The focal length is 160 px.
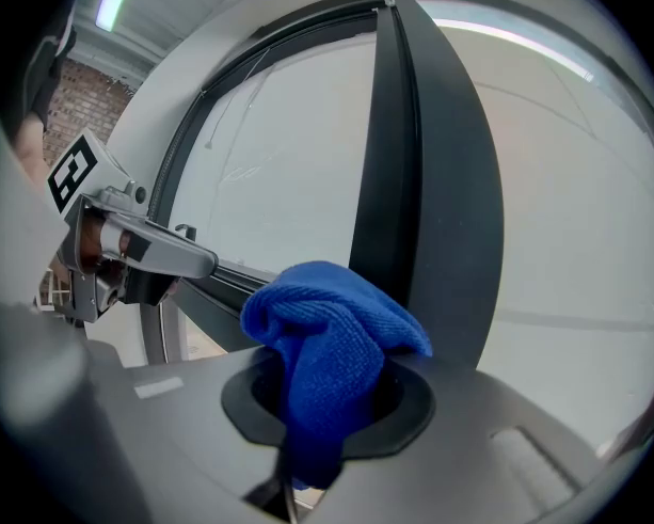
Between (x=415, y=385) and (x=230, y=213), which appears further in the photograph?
(x=230, y=213)

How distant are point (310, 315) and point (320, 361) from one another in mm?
20

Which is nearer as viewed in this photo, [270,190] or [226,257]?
[270,190]

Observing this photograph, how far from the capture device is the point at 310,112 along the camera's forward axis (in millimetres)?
255

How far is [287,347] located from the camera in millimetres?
69

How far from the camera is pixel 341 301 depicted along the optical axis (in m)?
0.064

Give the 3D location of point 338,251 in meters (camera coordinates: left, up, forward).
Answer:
(-0.016, 0.015, 0.219)

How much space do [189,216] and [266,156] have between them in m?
0.347

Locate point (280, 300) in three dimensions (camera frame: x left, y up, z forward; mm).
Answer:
(20, -16, 66)

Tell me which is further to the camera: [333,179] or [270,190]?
[270,190]

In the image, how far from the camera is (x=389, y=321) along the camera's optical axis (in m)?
0.066

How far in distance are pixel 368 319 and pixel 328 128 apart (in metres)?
0.313

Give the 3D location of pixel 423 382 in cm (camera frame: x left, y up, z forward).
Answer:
(-3.4, -4.4, 4.5)

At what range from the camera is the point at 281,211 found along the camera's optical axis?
262mm

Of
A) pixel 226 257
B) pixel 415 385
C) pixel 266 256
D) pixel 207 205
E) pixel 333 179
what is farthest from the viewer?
pixel 207 205

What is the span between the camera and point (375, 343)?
63 mm

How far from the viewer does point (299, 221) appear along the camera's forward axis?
0.247m

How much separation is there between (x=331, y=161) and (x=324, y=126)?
8.7 cm

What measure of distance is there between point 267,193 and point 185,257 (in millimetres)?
204

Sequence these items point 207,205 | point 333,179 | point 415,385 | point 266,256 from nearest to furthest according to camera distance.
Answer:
point 415,385, point 333,179, point 266,256, point 207,205

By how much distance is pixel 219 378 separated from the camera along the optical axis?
43 millimetres

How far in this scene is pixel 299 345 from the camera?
0.229 ft

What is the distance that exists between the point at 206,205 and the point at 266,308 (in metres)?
0.466
